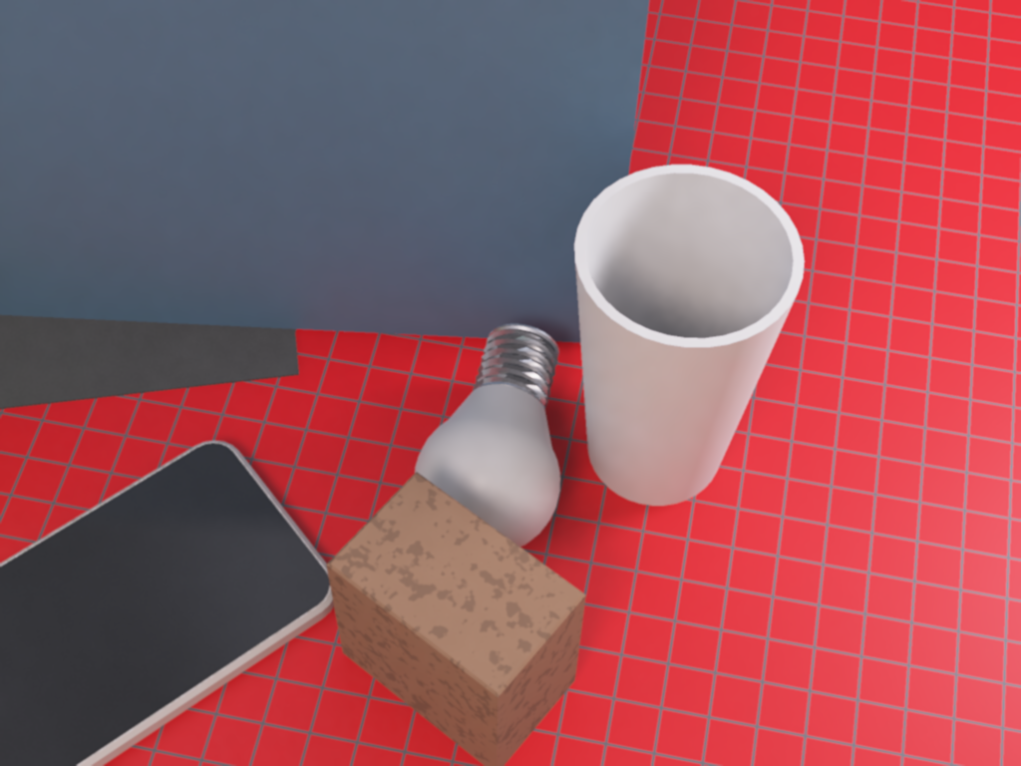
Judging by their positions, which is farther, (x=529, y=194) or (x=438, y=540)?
(x=529, y=194)

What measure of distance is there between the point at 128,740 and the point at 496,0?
247mm

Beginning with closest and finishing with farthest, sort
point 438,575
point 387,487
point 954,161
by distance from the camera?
1. point 438,575
2. point 387,487
3. point 954,161

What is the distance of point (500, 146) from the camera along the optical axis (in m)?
0.486

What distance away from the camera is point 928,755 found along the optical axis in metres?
0.492

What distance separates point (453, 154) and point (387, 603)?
0.462 feet

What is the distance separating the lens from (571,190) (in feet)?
1.646

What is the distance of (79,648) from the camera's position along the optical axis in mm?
499

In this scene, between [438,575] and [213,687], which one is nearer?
[438,575]

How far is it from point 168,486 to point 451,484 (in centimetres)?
10.3

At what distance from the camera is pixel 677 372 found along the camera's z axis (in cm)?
45.4

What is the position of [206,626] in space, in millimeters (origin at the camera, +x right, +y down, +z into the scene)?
(-96, 77, 503)

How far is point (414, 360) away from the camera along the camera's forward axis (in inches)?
22.41

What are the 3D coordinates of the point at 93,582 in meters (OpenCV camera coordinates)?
(-0.134, 0.064, 0.511)

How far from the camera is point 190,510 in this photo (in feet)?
1.725

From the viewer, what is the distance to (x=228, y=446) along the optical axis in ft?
1.770

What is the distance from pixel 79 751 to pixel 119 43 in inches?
8.33
